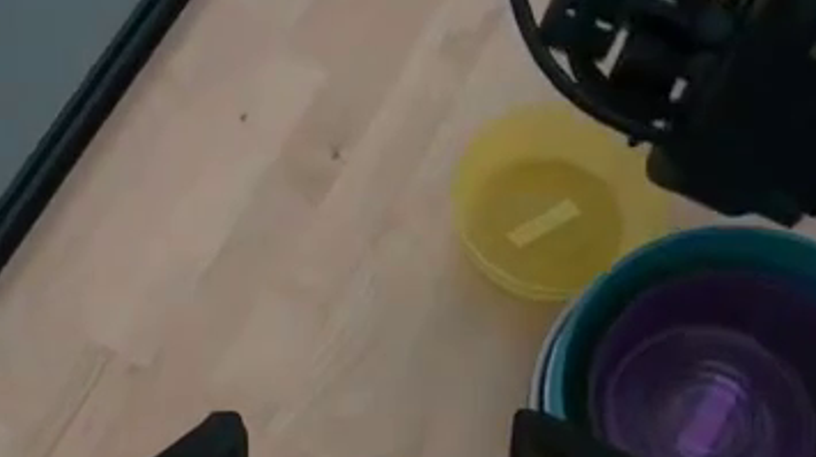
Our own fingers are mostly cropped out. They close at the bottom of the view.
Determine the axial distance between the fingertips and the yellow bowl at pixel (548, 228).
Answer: 353 millimeters
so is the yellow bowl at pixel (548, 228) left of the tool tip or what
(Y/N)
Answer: N
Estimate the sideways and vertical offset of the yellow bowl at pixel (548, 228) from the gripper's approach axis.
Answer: 130 millimeters to the right, then 48 millimeters down
